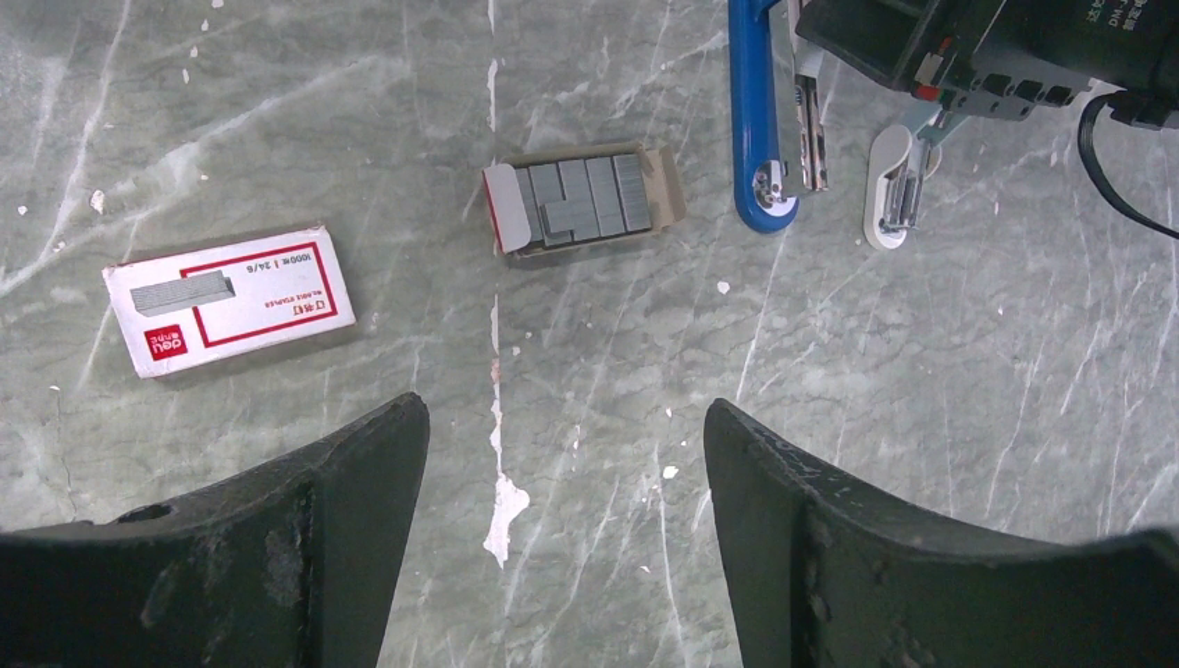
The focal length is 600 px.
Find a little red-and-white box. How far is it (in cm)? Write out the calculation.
Location: (227, 299)
Endpoints: (216, 248), (243, 352)
Size in the image = √((243 − 216)² + (352 − 248)²) = 107 px
Real size ≈ 3.6 cm
Distance from the camera = focal length × real size / size in the image = 600 × 3.6 / 107 = 20.2 cm
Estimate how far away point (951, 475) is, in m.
0.373
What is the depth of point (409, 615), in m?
0.240
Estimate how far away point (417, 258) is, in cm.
24.1
